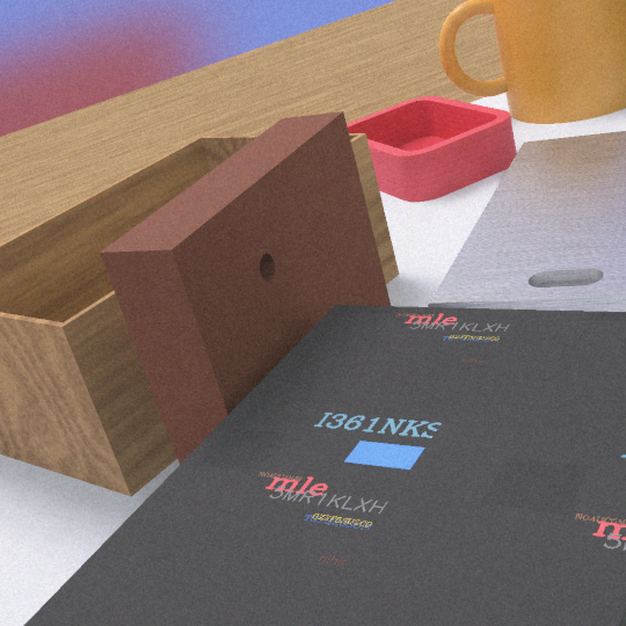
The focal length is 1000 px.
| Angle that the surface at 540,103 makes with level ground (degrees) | 90° |
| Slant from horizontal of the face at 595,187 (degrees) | 0° |
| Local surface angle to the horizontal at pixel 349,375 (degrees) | 0° |
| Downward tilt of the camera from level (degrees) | 25° |
